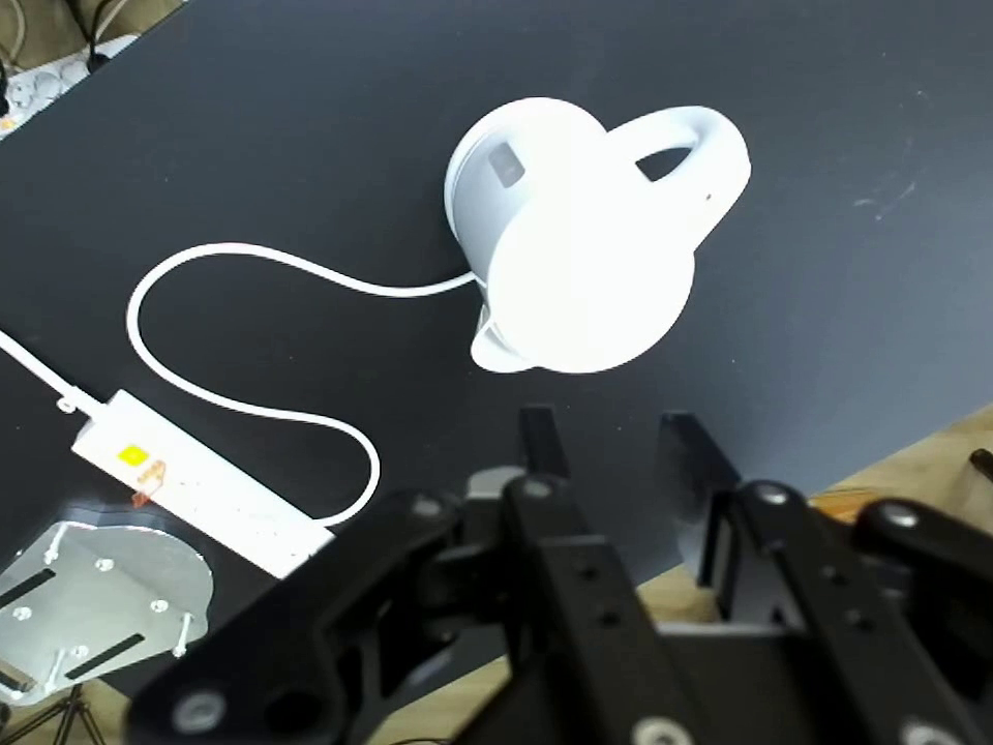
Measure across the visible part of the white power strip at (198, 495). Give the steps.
Real span ≈ 6.1 cm
Edge pixels: (183, 519), (224, 458)
Apparent span = √((224 - 183)² + (519 - 458)²) = 73 px
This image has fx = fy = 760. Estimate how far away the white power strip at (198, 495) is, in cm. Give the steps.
Depth = focal length × real span / apparent span = 760 × 6.1 / 73 = 63.5 cm
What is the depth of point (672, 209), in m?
0.435
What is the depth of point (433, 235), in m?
0.599
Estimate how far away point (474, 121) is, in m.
0.559
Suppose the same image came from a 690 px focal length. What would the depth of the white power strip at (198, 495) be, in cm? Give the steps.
Depth = focal length × real span / apparent span = 690 × 6.1 / 73 = 57.7 cm
